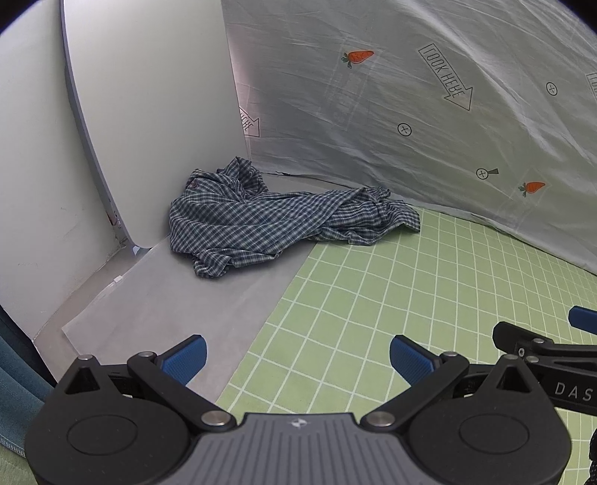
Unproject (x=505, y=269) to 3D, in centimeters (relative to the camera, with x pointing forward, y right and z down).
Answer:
(42.6, 39.4, -0.9)

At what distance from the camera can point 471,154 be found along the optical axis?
451 millimetres

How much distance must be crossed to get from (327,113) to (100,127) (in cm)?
45.1

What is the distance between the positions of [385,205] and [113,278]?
1.688ft

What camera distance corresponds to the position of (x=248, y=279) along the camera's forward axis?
0.409 m

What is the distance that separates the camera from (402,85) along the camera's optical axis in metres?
0.423

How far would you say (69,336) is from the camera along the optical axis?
0.315m

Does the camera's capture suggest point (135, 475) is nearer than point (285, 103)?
Yes

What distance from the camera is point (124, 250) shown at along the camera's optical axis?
45.9 cm

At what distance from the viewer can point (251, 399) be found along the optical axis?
0.915 feet

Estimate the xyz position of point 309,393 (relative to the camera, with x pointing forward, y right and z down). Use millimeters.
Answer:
(285, 12, 130)

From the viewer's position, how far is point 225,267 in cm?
41.7

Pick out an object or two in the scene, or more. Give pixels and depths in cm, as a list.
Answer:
- grey sheet (179,306): 37.0 cm
- checked shirt (284,224): 43.6 cm
- green grid mat (410,299): 38.0 cm
- printed backdrop cloth (410,112): 45.4 cm
- white panel (149,112): 36.5 cm

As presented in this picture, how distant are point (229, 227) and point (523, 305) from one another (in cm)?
51.0

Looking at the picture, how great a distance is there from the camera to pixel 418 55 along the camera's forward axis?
0.364 metres

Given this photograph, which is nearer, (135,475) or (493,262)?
(135,475)

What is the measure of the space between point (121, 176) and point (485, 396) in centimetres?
48.7

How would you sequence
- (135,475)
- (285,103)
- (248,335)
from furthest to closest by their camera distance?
(285,103) > (248,335) > (135,475)
